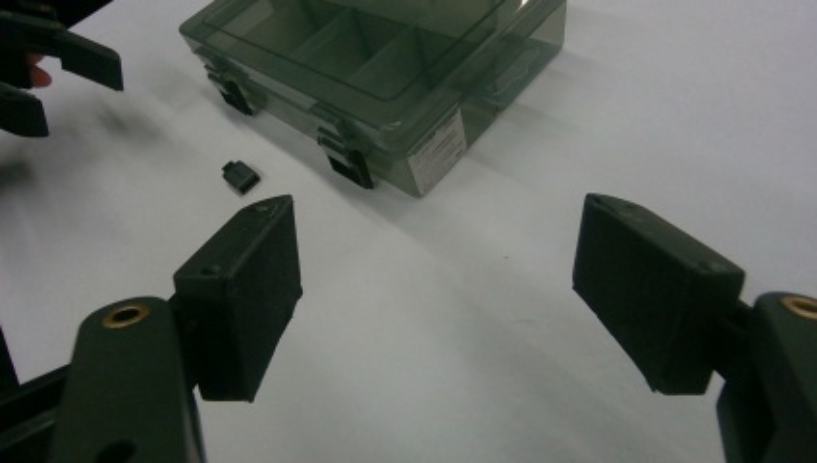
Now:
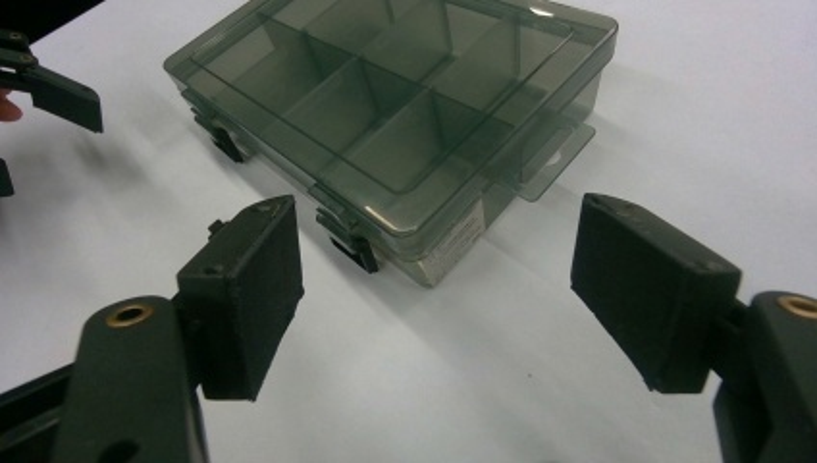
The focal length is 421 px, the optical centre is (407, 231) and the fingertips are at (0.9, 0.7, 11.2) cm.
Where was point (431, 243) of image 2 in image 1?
[415, 143]
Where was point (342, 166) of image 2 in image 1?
[339, 87]
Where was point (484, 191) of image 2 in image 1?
[461, 102]
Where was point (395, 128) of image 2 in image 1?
[385, 57]
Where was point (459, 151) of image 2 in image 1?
[437, 65]
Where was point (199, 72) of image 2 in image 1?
[214, 33]
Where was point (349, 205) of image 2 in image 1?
[344, 114]
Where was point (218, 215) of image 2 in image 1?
[231, 157]
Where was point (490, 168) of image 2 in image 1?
[465, 81]
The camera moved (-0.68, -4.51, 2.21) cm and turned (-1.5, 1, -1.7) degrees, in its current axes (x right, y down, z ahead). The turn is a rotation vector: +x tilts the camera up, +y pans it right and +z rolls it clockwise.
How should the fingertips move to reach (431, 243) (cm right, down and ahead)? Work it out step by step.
Same point in image 1: (415, 143)
Lens distortion: small
Without the rotation = (415, 143) rotated by (1.5, -1, 1.7) degrees = (410, 132)
Parallax in y = 132 - 243 = -111 px
Pixels from centre = 132 - 231 = -99 px
Depth = (focal length · move down - pixels from centre · move ahead) / parallax = (421 · (-4.51) - (-99) · 2.21) / (-111) = (-1898.71 - (-218.79)) / (-111) = -1679.92 / (-111) = 15.1 cm
Right of the camera = (x - centre x) · depth / focal length = (431 - 407) · 15.1 / 421 = 0.9 cm
Down from the camera = (y - centre y) · depth / focal length = (243 - 231) · 15.1 / 421 = 0.4 cm
From the fingertips = (right, down, depth) - fingertips = (0.9, 0.4, 15.1) - (0.9, 0.7, 11.2) = (0.0, -0.3, 3.9) cm
If I closed now, would that point be between the fingertips? no
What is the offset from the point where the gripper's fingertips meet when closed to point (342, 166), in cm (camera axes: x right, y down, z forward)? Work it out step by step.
Same point in image 1: (339, 87)
Lens distortion: small
Without the rotation = (339, 87) rotated by (1.5, -1, 1.7) degrees = (335, 72)
Parallax in y = 72 - 166 = -94 px
Pixels from centre = 72 - 231 = -159 px
Depth = (focal length · move down - pixels from centre · move ahead) / parallax = (421 · (-4.51) - (-159) · 2.21) / (-94) = (-1898.71 - (-351.39)) / (-94) = -1547.32 / (-94) = 16.5 cm
Right of the camera = (x - centre x) · depth / focal length = (342 - 407) · 16.5 / 421 = -2.5 cm
Down from the camera = (y - centre y) · depth / focal length = (166 - 231) · 16.5 / 421 = -2.5 cm
From the fingertips = (right, down, depth) - fingertips = (-2.5, -2.5, 16.5) - (0.9, 0.7, 11.2) = (-3.4, -3.2, 5.3) cm
If I closed now, would that point be between the fingertips? no
